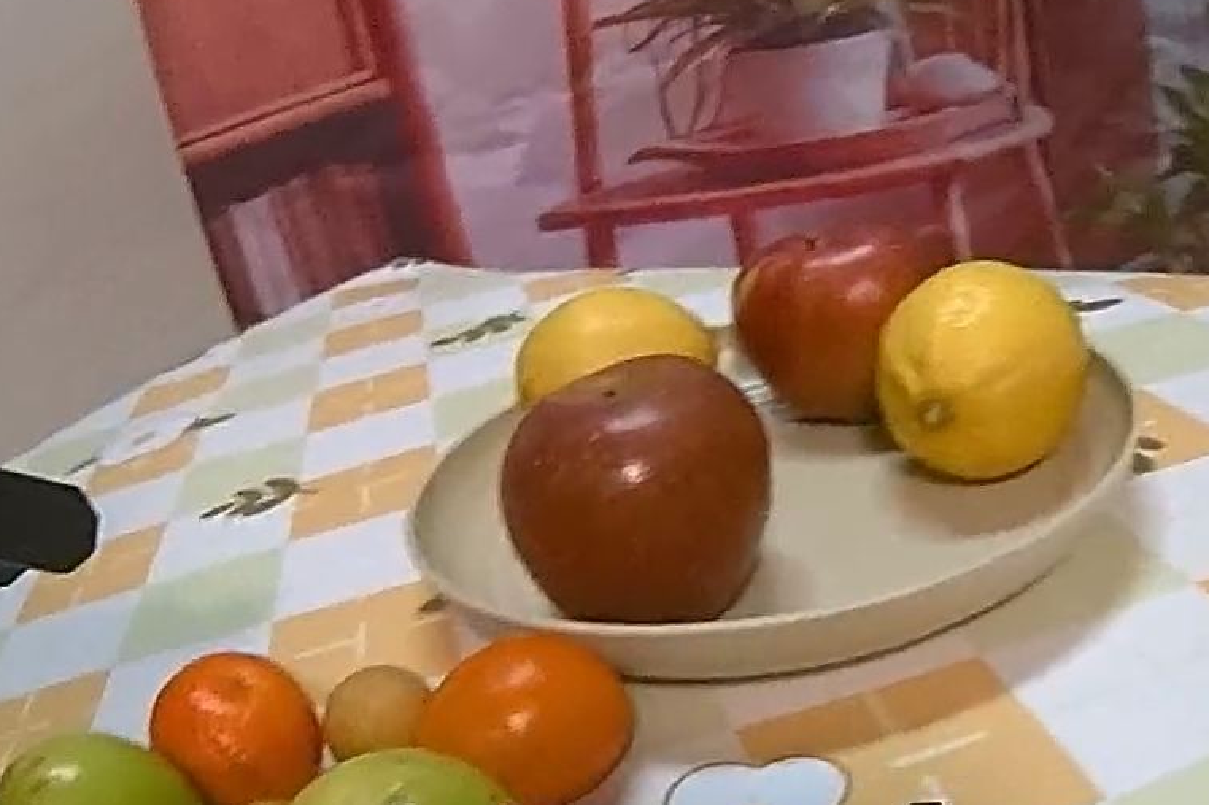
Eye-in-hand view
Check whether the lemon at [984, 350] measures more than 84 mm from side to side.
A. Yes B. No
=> B.
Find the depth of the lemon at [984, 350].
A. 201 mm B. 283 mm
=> B.
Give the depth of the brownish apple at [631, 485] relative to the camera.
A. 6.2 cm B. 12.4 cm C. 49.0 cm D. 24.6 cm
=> D.
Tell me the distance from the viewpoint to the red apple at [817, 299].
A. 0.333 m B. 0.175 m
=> A.
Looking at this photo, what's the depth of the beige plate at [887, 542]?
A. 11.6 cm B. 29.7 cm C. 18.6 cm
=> B.
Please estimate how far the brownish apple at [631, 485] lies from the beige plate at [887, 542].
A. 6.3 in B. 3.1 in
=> B.
